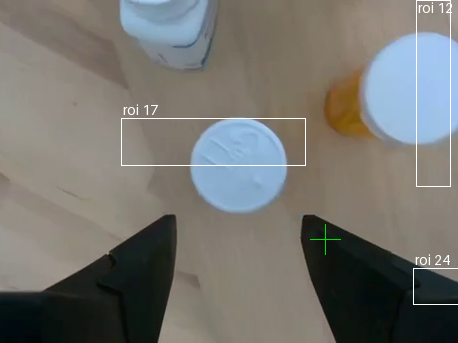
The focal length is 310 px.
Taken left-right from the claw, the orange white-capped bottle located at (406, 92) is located 6.9 cm right.
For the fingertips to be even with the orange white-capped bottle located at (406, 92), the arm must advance 3.4 cm.
